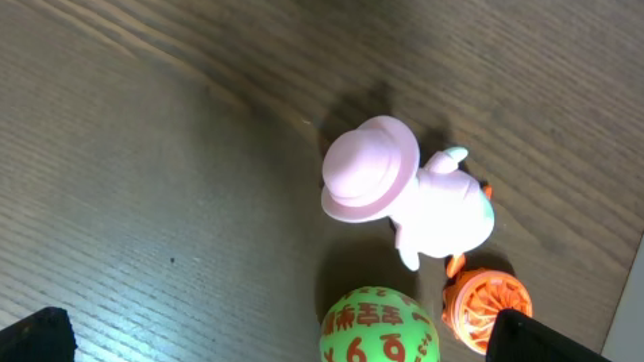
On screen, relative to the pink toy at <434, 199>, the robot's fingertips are lower.
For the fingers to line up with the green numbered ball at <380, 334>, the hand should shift 5.5 centimeters right.
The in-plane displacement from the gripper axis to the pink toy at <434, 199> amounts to 9.3 centimeters right and 4.9 centimeters down.
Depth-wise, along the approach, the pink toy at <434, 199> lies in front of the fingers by 14.9 centimeters.
